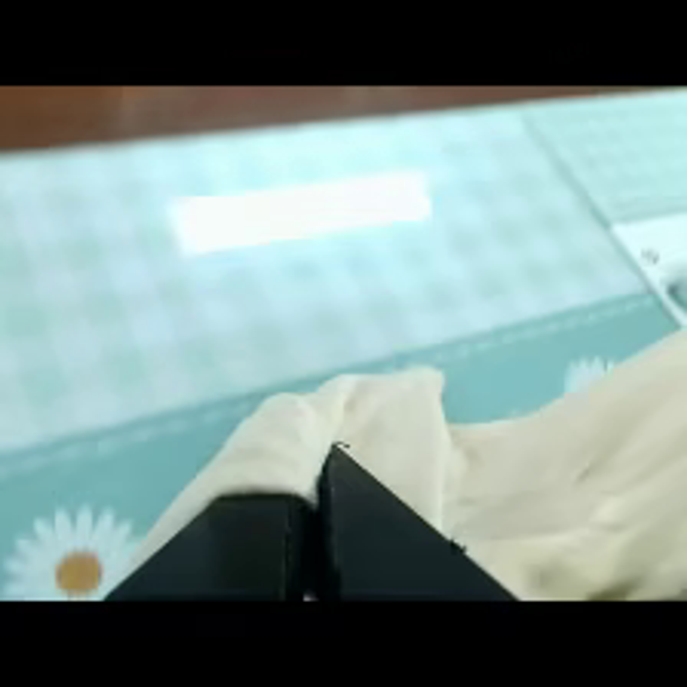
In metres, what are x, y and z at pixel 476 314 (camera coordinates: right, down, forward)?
(0.188, -0.049, 0.886)

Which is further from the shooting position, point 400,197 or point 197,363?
point 400,197

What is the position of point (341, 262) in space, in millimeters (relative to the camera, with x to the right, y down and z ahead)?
(26, -110, 872)

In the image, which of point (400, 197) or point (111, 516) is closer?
point (111, 516)

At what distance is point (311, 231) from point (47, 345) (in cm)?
33.4

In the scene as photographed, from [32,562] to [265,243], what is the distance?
0.426 m

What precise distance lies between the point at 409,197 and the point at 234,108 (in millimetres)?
255

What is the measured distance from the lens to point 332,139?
0.978 meters

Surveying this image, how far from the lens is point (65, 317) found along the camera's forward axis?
0.741m

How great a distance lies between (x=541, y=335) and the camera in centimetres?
89.5

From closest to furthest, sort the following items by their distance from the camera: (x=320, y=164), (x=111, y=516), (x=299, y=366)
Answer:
(x=111, y=516) → (x=299, y=366) → (x=320, y=164)

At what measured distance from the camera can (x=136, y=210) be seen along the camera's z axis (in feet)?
2.733

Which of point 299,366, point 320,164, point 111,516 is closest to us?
point 111,516

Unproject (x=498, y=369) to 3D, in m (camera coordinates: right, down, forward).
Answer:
(0.206, 0.016, 0.852)

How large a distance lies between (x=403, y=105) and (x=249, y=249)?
370 millimetres

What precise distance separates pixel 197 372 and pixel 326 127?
16.72 inches

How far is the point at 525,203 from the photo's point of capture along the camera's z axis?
3.321ft

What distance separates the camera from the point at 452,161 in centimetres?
101.8

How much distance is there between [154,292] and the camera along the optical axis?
0.783 metres

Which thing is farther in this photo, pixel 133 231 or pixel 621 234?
pixel 621 234

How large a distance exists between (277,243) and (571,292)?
38.6cm

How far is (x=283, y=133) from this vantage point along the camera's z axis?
96.0cm

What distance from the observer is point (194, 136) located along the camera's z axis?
912 mm
